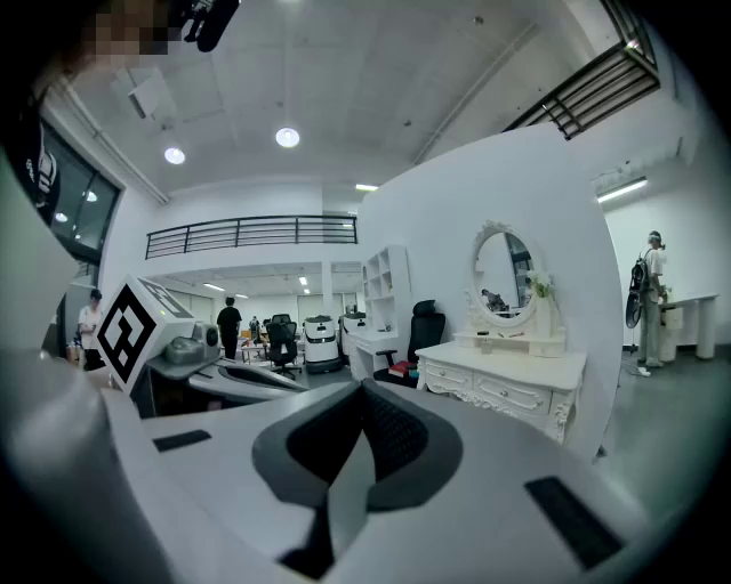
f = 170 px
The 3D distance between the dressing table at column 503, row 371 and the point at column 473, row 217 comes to 1.10 m.
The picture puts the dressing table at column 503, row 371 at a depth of 0.62 m.
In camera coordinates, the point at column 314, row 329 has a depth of 3.01 m.
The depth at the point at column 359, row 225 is 3.88 m.
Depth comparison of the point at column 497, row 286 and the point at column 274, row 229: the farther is the point at column 274, row 229.
